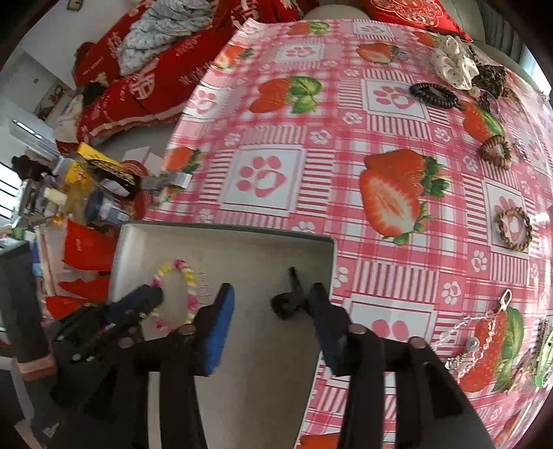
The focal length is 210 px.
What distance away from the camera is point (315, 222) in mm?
162

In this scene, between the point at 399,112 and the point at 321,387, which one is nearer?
the point at 321,387

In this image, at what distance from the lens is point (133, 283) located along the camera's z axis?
0.199m

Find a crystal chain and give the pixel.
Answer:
(477, 331)

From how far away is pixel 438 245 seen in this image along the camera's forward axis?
125mm

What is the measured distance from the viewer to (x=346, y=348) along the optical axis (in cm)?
7.0

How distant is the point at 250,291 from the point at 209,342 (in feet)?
0.278

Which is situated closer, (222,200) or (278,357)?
(278,357)

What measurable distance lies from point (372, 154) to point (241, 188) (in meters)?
0.123

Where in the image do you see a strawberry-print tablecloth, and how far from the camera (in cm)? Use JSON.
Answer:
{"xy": [380, 137], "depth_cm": 16.1}

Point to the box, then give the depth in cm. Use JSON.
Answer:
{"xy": [224, 230], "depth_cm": 15.0}

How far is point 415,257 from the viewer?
13.0 cm

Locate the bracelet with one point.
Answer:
[190,276]

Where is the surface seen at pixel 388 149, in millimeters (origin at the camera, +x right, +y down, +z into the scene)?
(104, -76, 156)

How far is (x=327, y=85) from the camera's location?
197 mm

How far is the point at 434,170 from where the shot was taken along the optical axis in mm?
138

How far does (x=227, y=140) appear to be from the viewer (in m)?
0.218

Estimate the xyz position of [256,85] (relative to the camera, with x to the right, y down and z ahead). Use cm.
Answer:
(-1.9, -20.1, 23.3)

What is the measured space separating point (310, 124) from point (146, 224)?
0.188 meters

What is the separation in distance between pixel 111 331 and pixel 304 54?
0.397 m

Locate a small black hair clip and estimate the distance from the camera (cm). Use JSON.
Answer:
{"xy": [288, 303], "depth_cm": 13.5}

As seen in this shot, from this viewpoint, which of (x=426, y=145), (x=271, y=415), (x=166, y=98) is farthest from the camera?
(x=166, y=98)
